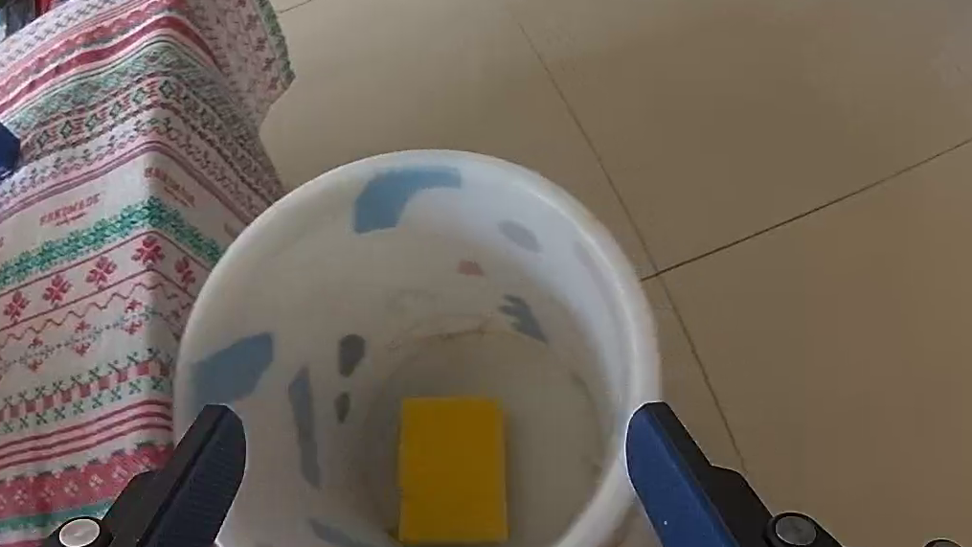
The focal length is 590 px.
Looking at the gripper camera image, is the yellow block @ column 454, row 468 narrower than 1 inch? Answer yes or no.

No

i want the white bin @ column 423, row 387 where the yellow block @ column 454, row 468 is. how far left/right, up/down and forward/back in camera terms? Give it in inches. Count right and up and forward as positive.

[0.8, -1.5, -2.1]

